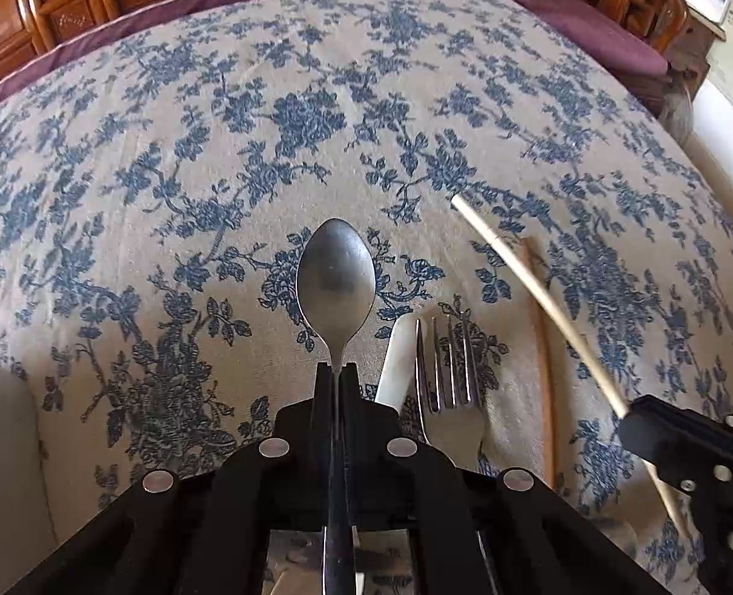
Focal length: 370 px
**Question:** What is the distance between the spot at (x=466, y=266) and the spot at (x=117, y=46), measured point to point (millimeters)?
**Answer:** Best guess: 460 millimeters.

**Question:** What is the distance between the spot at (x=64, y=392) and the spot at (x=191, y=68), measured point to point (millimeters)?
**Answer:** Best guess: 278 millimeters.

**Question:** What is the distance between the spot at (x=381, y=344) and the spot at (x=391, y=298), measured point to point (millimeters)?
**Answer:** Best guess: 22 millimeters.

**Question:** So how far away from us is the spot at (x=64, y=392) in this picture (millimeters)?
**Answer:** It's about 136 millimeters away.

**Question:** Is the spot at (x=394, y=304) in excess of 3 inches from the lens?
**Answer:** Yes.

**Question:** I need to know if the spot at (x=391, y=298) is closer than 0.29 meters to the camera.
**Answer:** Yes.

